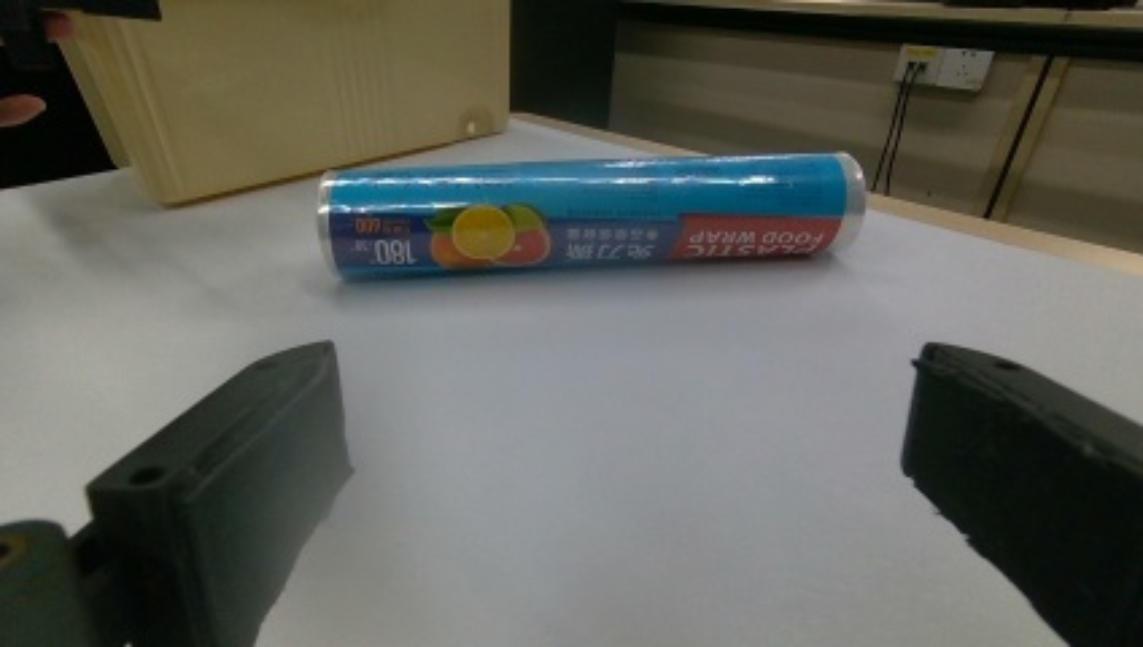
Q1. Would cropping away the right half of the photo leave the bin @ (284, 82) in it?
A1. Yes.

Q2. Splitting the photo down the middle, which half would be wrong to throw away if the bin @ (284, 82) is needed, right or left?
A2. Left.

